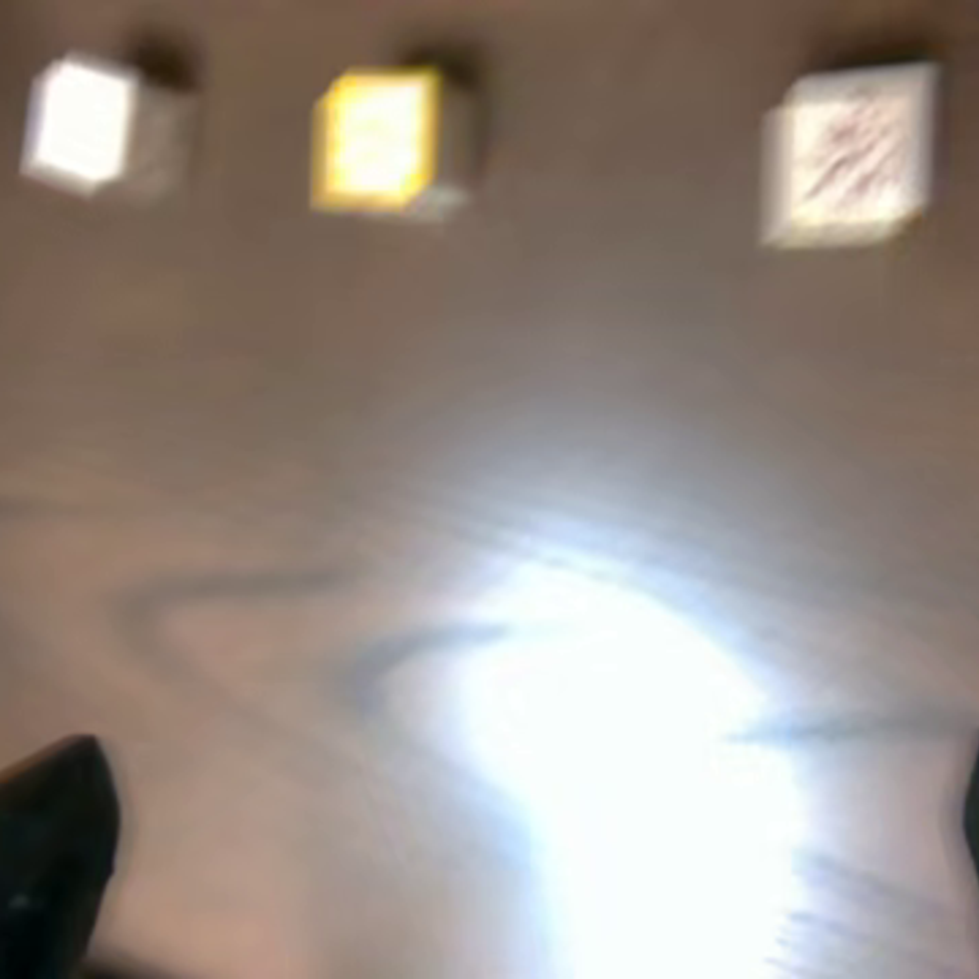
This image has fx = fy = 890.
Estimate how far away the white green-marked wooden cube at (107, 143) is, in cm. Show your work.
Actual size ≈ 3.8 cm
Opposite edges: (100, 195), (119, 65)
Size in pixels = √((119 - 100)² + (195 - 65)²) = 131 px
Distance from the camera = focal length · actual size / size in pixels = 890 · 3.8 / 131 = 25.8 cm
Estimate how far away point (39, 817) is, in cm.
8.1
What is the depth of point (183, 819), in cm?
34.6
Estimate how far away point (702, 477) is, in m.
0.252
